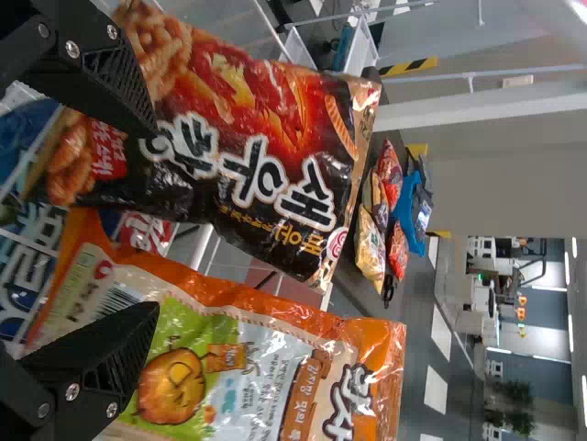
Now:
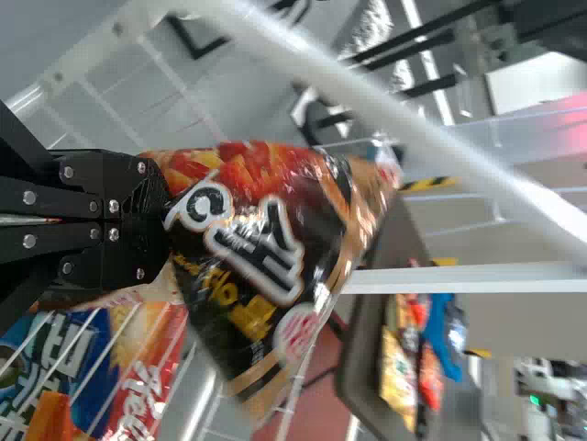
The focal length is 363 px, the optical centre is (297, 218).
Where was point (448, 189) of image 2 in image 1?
[426, 72]
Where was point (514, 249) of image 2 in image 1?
[484, 134]
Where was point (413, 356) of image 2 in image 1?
[384, 232]
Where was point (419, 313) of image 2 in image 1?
[392, 193]
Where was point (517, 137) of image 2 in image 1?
[503, 13]
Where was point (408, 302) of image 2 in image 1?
[383, 182]
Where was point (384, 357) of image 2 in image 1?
[360, 231]
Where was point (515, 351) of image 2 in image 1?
[473, 230]
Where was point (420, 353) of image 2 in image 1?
[391, 230]
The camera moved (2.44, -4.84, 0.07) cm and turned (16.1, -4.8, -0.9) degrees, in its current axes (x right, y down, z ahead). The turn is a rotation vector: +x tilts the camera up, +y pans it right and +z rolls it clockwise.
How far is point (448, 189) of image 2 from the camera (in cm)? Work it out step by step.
Same point in image 1: (426, 72)
Lens distortion: small
Corrected for the turn = (426, 72) rotated by (-16.1, 4.8, 0.9) degrees = (453, 180)
Shift in y = 180 - 189 = -9 px, too small to triangulate
Estimated depth: about 195.0 cm
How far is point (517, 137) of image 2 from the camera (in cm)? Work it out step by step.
Same point in image 1: (503, 13)
Lens distortion: small
Corrected for the turn = (503, 13) rotated by (-16.1, 4.8, 0.9) degrees = (522, 128)
Shift in y = 128 - 137 = -9 px, too small to triangulate
Estimated depth: about 182.5 cm
